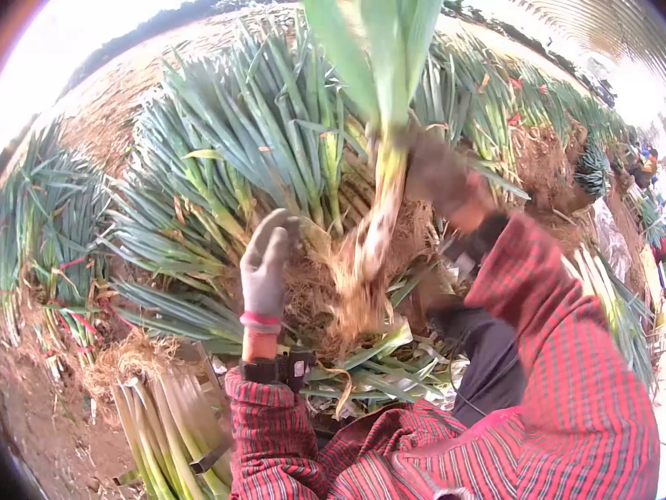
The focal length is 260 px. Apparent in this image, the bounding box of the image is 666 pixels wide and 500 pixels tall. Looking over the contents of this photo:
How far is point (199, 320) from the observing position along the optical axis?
76.2 centimetres

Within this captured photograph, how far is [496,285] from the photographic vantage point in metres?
0.26

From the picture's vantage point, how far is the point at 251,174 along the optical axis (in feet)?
2.23

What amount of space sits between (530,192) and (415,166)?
1.24 metres

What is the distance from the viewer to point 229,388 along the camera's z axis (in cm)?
28.1

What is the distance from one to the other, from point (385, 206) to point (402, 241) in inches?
18.20

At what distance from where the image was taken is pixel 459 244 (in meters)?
0.29

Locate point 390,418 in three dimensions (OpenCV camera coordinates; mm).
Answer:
(114, 346, 436)

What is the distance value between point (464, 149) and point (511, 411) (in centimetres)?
96.9

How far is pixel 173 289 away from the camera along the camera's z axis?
772 mm

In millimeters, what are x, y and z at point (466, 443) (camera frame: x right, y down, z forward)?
(167, 245, 223)

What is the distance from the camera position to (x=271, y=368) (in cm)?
30.9

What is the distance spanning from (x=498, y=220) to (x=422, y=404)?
0.47m

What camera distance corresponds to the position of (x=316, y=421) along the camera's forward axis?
71.1 centimetres

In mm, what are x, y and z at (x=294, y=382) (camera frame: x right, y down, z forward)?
(-58, 186, 326)

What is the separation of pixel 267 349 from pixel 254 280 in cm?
9.3

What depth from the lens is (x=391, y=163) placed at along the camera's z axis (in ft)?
0.93
